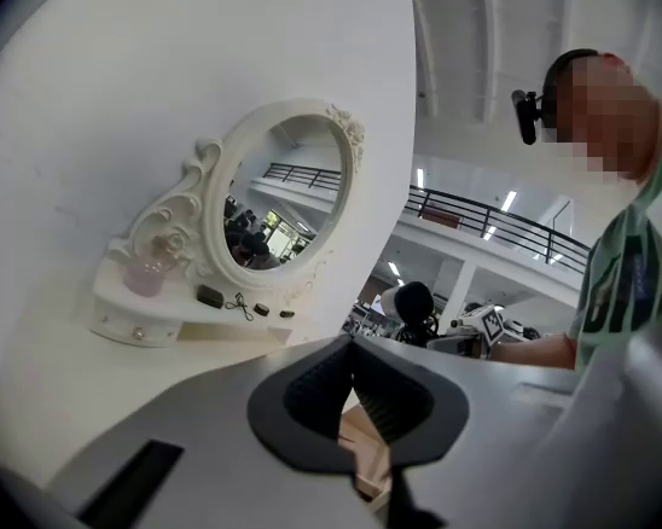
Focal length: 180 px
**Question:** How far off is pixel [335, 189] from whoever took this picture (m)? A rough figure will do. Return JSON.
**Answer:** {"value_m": 0.7}

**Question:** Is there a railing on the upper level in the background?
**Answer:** Yes, a dark one.

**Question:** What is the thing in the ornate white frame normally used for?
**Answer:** Looking at your reflection.

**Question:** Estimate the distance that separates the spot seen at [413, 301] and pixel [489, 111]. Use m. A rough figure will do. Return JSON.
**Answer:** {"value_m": 5.6}

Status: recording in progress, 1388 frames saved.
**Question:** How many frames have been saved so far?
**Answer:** So far, 1388 frames have been saved.

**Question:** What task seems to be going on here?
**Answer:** Someone appears to be using a hand-held gripper near a white dressing table.

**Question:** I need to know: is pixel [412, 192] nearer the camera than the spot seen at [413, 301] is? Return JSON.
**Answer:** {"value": false}

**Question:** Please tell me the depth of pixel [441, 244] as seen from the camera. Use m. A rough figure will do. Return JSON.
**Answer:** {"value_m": 2.8}

